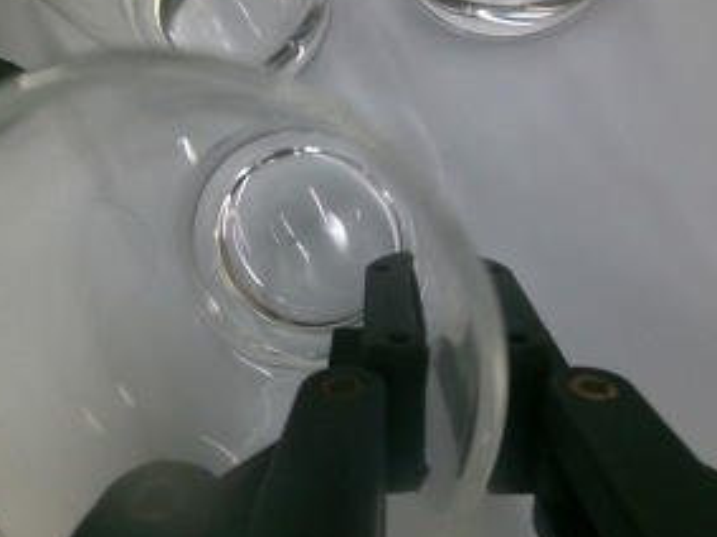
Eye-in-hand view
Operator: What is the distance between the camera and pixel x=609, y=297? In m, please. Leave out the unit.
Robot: 0.139
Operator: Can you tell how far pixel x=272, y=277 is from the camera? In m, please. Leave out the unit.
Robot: 0.163
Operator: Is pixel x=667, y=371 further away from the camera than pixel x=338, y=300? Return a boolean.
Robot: false
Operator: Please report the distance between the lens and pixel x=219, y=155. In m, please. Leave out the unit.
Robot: 0.168
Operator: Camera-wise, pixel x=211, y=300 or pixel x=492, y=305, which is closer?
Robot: pixel x=492, y=305
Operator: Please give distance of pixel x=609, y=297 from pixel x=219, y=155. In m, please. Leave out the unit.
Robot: 0.118
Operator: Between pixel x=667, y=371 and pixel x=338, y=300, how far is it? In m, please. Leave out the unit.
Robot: 0.088
